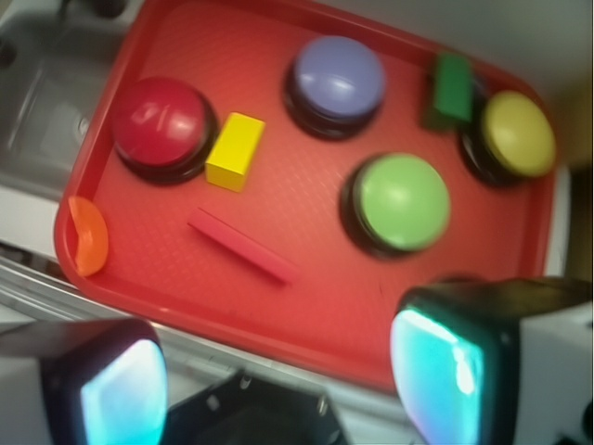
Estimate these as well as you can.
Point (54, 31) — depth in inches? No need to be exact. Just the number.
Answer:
10
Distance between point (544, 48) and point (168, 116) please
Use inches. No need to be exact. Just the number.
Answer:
13
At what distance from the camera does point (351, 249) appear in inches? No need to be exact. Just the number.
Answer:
10
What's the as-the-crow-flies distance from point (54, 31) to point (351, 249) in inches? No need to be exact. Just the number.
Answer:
14
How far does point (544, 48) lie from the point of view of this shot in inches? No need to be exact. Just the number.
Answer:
10
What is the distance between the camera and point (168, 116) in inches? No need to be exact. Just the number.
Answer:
9
